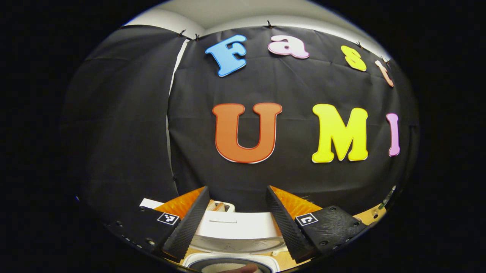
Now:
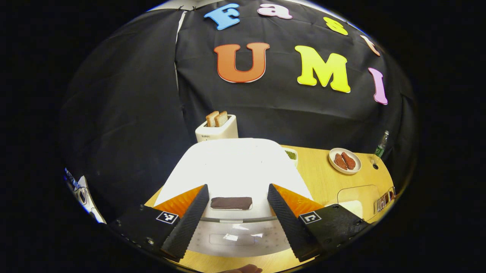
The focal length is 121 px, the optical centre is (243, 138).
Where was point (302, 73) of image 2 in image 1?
[318, 147]
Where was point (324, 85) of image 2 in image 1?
[341, 158]
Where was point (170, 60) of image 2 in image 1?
[162, 116]
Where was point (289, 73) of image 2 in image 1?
[303, 148]
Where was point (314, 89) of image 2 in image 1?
[329, 164]
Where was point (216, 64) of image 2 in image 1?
[214, 133]
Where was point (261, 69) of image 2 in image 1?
[269, 146]
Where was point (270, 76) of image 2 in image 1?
[279, 154]
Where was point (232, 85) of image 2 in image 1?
[233, 164]
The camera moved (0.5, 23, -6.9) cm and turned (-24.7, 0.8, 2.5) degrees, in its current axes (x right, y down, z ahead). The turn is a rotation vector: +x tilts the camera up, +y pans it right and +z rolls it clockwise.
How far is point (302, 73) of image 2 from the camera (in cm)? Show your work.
Same point in image 1: (318, 147)
Lens distortion: too large to triangulate
Estimated depth ≈ 49.8 cm
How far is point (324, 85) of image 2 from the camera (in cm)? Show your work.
Same point in image 1: (341, 158)
Lens distortion: too large to triangulate
Estimated depth ≈ 49.0 cm
